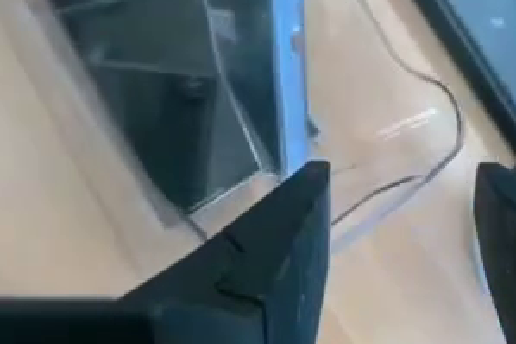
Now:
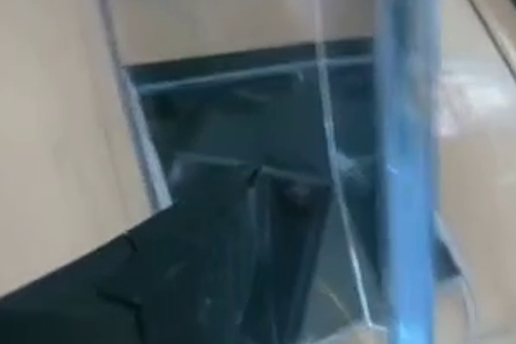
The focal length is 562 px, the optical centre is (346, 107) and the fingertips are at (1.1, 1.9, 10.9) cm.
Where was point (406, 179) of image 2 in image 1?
[290, 81]
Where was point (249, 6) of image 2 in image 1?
out of view
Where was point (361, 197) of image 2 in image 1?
[242, 84]
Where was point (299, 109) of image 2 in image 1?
[182, 16]
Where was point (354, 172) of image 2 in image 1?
[234, 64]
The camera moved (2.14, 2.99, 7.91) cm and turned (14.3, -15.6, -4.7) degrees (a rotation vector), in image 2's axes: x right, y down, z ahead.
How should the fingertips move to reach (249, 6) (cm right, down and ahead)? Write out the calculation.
Match in image 1: out of view, so can't triangulate
Depth ~ 32.6 cm
Right of the camera = (x - centre x) * depth / focal length = (249 - 346) * 32.6 / 562 = -5.6 cm
Down from the camera = (y - centre y) * depth / focal length = (6 - 107) * 32.6 / 562 = -5.9 cm
From the fingertips = (right, down, depth) - fingertips = (-5.6, -5.9, 32.6) - (1.1, 1.9, 10.9) = (-6.7, -7.8, 21.7) cm
Between the fingers? no
